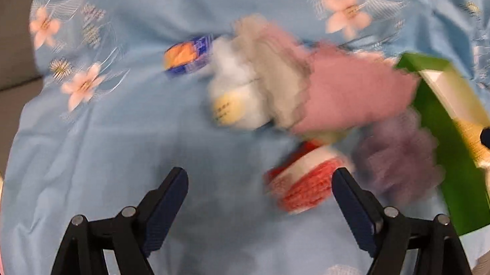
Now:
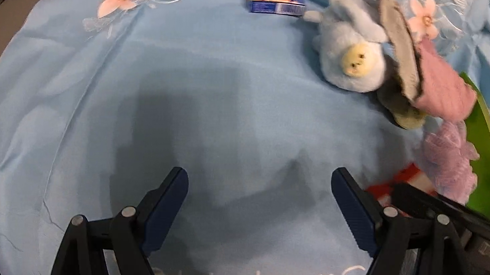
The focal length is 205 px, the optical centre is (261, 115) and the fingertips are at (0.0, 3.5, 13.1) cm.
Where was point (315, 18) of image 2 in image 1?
[208, 72]
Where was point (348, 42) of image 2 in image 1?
[219, 93]
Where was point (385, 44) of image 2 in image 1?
[257, 80]
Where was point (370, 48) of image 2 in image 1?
[236, 94]
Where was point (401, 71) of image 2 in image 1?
[276, 102]
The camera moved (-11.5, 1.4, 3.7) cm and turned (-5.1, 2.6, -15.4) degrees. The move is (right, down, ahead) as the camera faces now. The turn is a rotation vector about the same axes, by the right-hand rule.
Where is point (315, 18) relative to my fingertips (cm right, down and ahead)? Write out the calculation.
Same point in image 1: (208, 72)
Lens distortion: too large to triangulate
Depth ≈ 20.0 cm
Right of the camera ≈ 5.9 cm
Down from the camera ≈ -10.7 cm
From the fingertips = (right, down, depth) - fingertips = (5.9, -10.7, 20.0) - (0.0, 3.5, 13.1) = (5.9, -14.2, 6.9) cm
Would closing now pinch that exact spot? no
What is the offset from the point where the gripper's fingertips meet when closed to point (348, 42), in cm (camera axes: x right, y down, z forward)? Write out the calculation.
Same point in image 1: (219, 93)
Lens distortion: too large to triangulate
Depth ≈ 15.2 cm
Right of the camera ≈ 7.3 cm
Down from the camera ≈ -6.1 cm
From the fingertips = (right, down, depth) - fingertips = (7.3, -6.1, 15.2) - (0.0, 3.5, 13.1) = (7.3, -9.6, 2.1) cm
Would closing now pinch that exact spot? no
